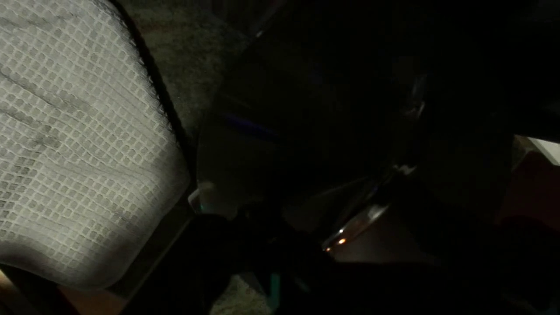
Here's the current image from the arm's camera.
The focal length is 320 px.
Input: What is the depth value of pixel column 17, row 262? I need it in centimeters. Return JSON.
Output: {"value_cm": 46.8}
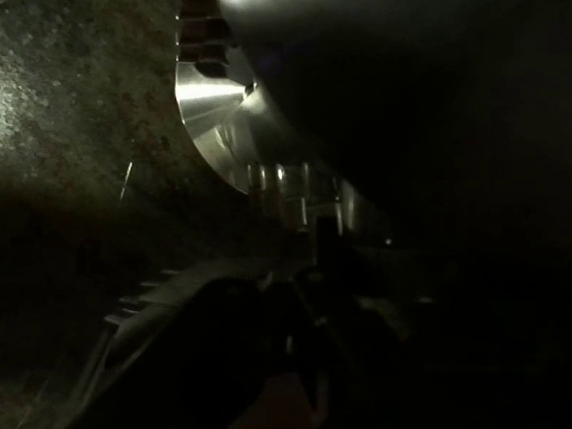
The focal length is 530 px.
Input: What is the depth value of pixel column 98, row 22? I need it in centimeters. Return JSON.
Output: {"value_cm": 40.4}
